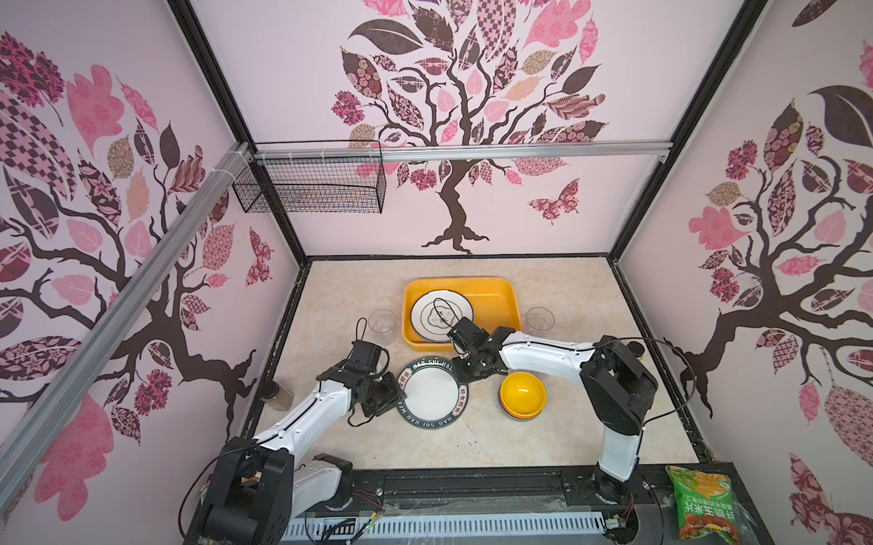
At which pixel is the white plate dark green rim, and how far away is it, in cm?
(436, 399), 88.5 cm
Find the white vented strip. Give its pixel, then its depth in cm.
(493, 526), 72.0 cm
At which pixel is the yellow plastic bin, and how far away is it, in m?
(494, 300), 1.098 m
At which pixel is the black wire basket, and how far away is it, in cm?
(338, 185), 81.3 cm
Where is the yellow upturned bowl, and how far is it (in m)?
(523, 396), 0.870 m
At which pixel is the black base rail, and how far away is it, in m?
(554, 491), 0.765 m
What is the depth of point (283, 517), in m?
0.443
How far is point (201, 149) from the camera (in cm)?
76.5
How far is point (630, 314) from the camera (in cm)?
107.4
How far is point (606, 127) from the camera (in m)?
0.918
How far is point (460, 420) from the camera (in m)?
0.860
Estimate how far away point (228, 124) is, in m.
0.855
